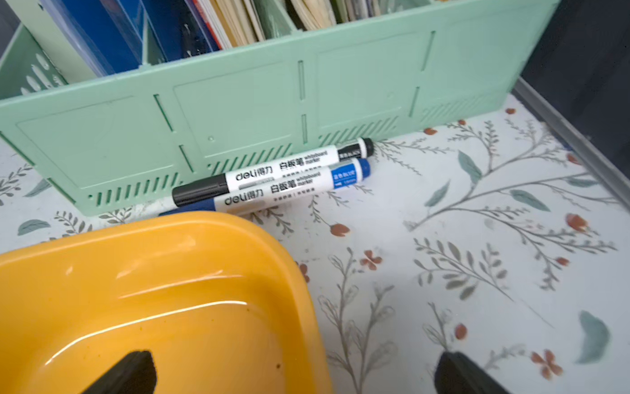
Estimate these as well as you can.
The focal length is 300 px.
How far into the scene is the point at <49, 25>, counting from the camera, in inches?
7.2
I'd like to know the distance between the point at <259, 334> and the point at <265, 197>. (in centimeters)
8.0
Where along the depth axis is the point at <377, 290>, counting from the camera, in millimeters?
179
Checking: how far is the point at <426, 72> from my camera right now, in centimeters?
20.2
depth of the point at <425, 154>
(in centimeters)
23.8
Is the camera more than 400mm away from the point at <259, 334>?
No
